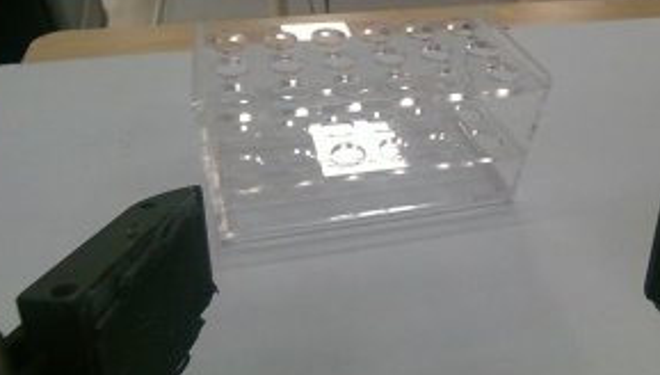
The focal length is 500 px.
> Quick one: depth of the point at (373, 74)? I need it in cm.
Roughly 22.3 centimeters.
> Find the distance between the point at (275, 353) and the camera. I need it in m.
Roughly 0.195 meters.
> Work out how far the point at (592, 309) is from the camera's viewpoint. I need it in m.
Roughly 0.207 meters.
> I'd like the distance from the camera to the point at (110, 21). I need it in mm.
Roughly 2079 millimeters.
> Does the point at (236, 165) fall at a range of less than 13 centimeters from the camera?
Nope.
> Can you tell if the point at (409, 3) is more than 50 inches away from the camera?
Yep.
